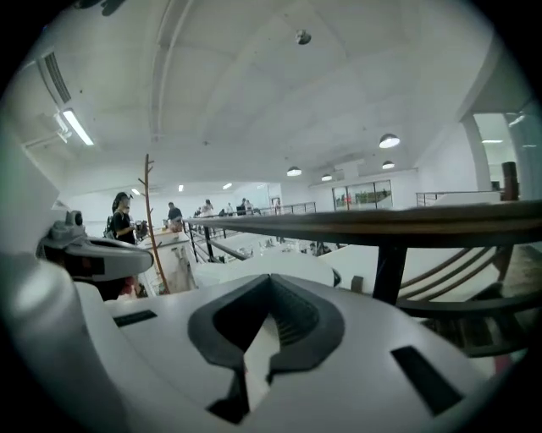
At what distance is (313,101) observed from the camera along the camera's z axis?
95.35 inches

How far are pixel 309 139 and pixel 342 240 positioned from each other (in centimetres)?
468.8

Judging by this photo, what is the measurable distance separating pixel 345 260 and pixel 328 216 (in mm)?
1781

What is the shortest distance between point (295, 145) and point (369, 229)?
15.984ft

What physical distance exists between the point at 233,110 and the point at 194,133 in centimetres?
139.0

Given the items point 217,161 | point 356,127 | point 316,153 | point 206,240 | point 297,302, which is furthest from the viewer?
point 316,153

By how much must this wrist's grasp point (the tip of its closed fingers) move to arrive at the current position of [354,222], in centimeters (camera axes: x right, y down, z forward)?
(18.4, -3.5, 14.0)

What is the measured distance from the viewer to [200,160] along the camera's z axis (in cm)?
404.1

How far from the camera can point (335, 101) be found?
2.337 m

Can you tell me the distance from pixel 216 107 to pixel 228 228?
10.852ft

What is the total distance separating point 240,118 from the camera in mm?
2922

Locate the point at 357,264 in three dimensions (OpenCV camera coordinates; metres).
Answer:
(1.207, 0.703, 1.537)

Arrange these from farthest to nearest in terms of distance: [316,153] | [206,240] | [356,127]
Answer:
[316,153] → [356,127] → [206,240]

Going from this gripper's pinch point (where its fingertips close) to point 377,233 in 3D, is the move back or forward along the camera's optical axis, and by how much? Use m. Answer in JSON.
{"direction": "forward", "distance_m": 0.106}

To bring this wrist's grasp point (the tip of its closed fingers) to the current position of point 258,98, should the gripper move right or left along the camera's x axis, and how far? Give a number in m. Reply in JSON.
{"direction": "left", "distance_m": 0.294}

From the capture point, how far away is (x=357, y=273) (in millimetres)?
1509

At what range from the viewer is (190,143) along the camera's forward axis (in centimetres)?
336.8

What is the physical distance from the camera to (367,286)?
1.372 m

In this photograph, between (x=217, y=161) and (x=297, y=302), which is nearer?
(x=297, y=302)

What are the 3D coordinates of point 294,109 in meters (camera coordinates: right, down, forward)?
(0.578, -2.703, 2.733)

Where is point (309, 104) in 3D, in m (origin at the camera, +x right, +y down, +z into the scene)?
(0.935, -2.732, 2.535)

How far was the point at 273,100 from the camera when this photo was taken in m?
2.435

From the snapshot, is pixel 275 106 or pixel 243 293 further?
pixel 275 106

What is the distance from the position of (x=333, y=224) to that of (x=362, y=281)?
1.777 metres

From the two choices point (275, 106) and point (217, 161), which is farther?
point (217, 161)

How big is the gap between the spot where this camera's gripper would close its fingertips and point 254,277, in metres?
0.011

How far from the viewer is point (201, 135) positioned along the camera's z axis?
10.521ft
